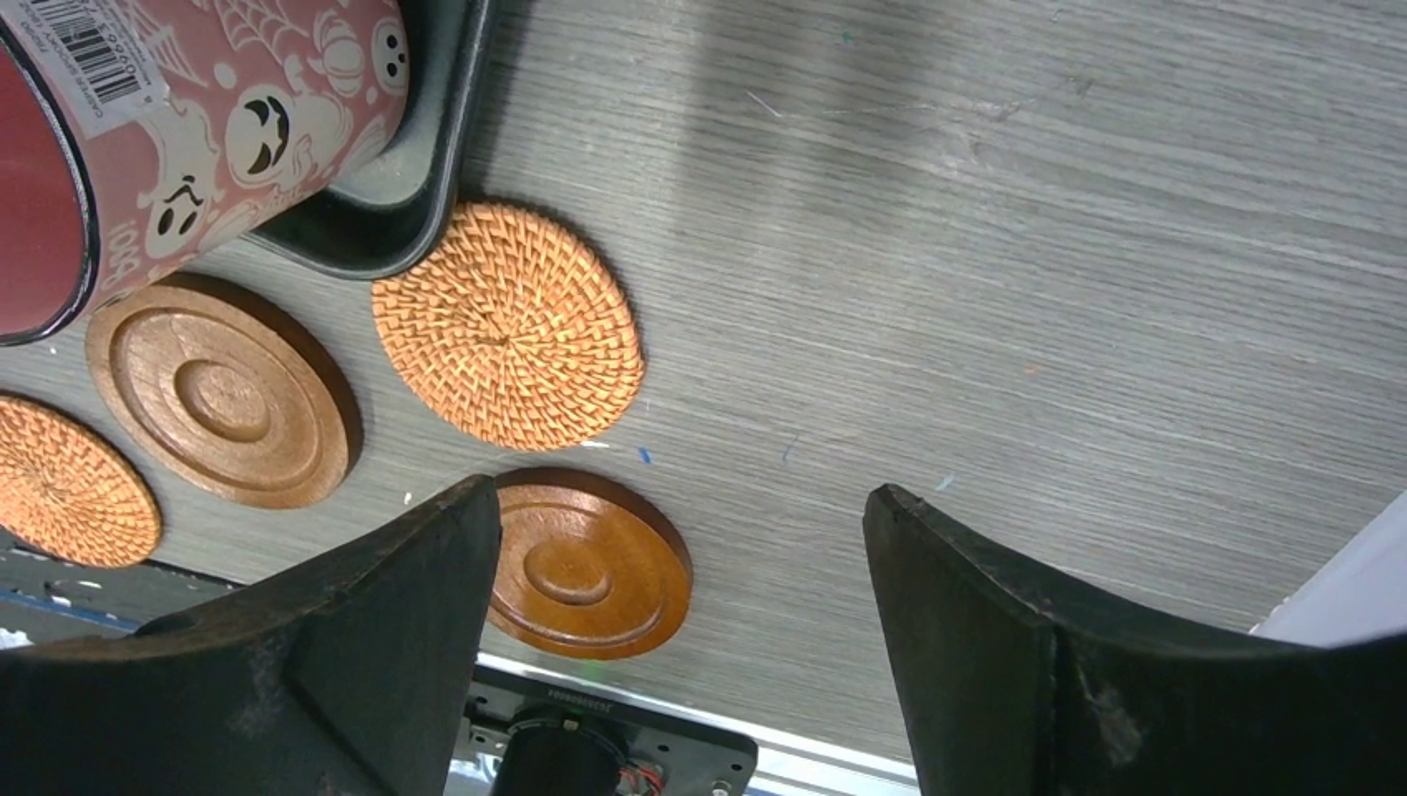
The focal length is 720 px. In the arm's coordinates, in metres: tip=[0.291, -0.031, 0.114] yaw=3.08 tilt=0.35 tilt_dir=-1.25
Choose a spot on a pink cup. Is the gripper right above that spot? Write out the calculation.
Pink cup: at (183, 115)
Spot straight below the gripper: (728, 294)
Offset right in the image ≈ -0.094 m
Offset up in the image ≈ 0.071 m
Image right, in the arm's axes = (cos(yaw), sin(yaw)) = (cos(3.08), sin(3.08)) = (-0.998, 0.062)
Image up, in the arm's axes = (-sin(yaw), cos(yaw)) = (-0.062, -0.998)
Move = offset right × image right + offset up × image up = -0.094 × (-0.998, 0.062) + 0.071 × (-0.062, -0.998) = (0.089, -0.077) m
New position = tip + move = (0.291, -0.031) + (0.089, -0.077) = (0.380, -0.108) m
Distance to move = √(0.089² + (-0.077)²) = 0.118 m
Lined up (within 0.02 m)? 0.118 ≥ 0.02, so no
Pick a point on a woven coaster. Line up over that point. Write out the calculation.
Woven coaster: at (505, 322)
Spot straight below the gripper: (728, 294)
Offset right in the image ≈ -0.078 m
Offset up in the image ≈ -0.013 m
Image right, in the arm's axes = (cos(yaw), sin(yaw)) = (cos(3.08), sin(3.08)) = (-0.998, 0.062)
Image up, in the arm's axes = (-sin(yaw), cos(yaw)) = (-0.062, -0.998)
Move = offset right × image right + offset up × image up = -0.078 × (-0.998, 0.062) + (-0.013) × (-0.062, -0.998) = (0.079, 0.008) m
New position = tip + move = (0.291, -0.031) + (0.079, 0.008) = (0.370, -0.023) m
Distance to move = √(0.079² + 0.008²) = 0.079 m
Lined up before moving (within 0.02 m)? 0.079 ≥ 0.02, so no
